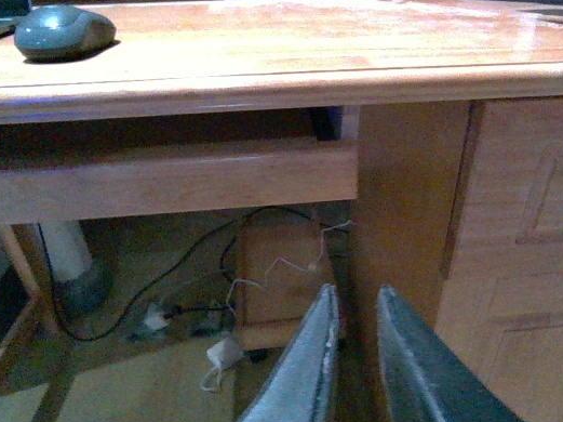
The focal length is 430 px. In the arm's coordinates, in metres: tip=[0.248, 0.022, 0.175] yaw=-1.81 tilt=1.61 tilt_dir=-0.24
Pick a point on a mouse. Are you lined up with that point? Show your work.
Mouse: pixel (55, 33)
Spot straight below the gripper: (350, 342)
Offset right in the image ~ -0.213 m
Offset up in the image ~ 0.277 m
Image right, in the arm's axes = (cos(yaw), sin(yaw)) = (cos(-1.81), sin(-1.81)) = (-0.237, -0.972)
Image up, in the arm's axes = (-sin(yaw), cos(yaw)) = (0.972, -0.237)
Move = offset right * image right + offset up * image up = -0.213 * (-0.237, -0.972) + 0.277 * (0.972, -0.237) = (0.320, 0.141) m
Goal = tip + move = (0.248, 0.022) + (0.320, 0.141) = (0.568, 0.163) m
Length of the move = sqrt(0.320**2 + 0.141**2) = 0.350 m
Lined up (within 0.02 m)? 0.350 >= 0.02, so no
